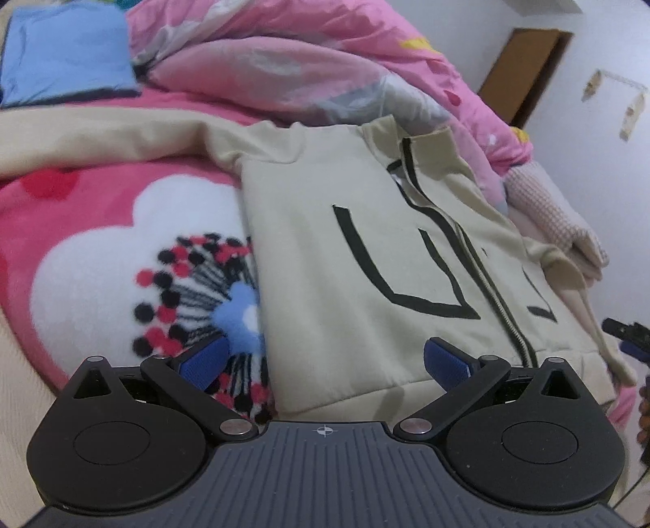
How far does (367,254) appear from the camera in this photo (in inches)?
9.09

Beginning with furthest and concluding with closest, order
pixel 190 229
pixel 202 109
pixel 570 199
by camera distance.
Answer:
pixel 570 199
pixel 202 109
pixel 190 229

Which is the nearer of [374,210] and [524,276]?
[374,210]

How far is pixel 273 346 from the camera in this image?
0.471 ft

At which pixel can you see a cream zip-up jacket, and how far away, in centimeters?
[366, 244], 24.2 centimeters

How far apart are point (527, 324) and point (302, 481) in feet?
0.982

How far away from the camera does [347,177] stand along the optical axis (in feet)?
1.084

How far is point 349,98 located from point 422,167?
0.178 meters

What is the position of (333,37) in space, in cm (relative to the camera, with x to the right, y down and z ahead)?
(1.1, -40.6, 42.5)

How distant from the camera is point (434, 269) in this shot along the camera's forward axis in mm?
269

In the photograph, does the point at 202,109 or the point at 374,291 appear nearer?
the point at 374,291

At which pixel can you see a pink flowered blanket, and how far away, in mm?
[94, 244], 125 mm

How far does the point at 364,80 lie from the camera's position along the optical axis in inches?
17.37

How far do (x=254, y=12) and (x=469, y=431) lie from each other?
0.565 m

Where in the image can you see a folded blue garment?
[65,53]

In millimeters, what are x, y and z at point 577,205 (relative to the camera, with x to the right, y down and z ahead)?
(1407, -333, 1230)

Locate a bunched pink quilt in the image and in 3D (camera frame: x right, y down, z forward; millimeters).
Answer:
[284,61], at (-67, -325, 399)

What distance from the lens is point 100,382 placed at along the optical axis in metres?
0.072

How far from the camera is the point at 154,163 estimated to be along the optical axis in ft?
0.658

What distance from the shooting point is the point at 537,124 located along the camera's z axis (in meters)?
1.591

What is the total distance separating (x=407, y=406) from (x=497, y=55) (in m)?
3.298
